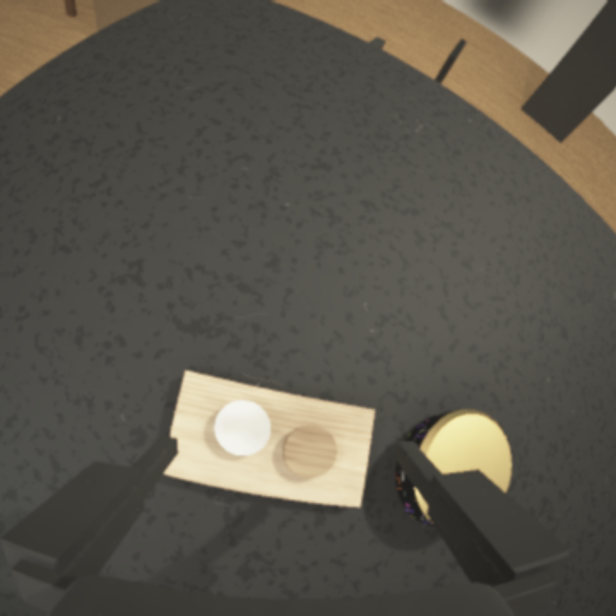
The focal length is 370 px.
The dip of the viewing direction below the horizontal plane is 65°.
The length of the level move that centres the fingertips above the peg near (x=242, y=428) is 2.2cm.
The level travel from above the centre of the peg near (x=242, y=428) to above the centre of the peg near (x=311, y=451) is 4.3cm.
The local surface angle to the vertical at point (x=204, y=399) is 90°.
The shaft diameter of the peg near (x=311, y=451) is 3.2cm.
